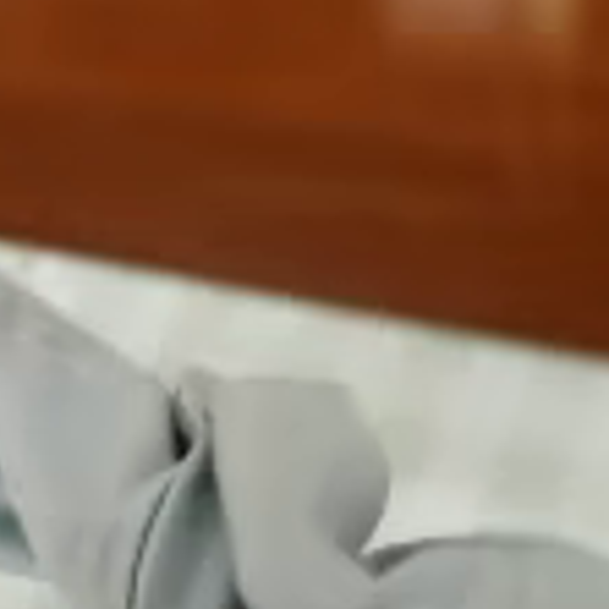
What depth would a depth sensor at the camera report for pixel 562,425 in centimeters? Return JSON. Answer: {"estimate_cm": 69.4}
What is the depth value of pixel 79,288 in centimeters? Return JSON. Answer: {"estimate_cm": 81.4}
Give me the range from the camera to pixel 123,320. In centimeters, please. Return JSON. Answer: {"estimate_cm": 79.3}
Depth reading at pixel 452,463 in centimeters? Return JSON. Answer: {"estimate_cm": 69.8}
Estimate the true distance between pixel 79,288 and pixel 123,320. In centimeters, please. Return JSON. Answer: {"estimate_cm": 4.3}
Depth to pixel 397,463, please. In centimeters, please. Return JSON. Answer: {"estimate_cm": 70.6}
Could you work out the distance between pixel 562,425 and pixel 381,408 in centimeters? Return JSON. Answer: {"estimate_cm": 10.4}
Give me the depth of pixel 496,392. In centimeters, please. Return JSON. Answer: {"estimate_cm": 71.3}
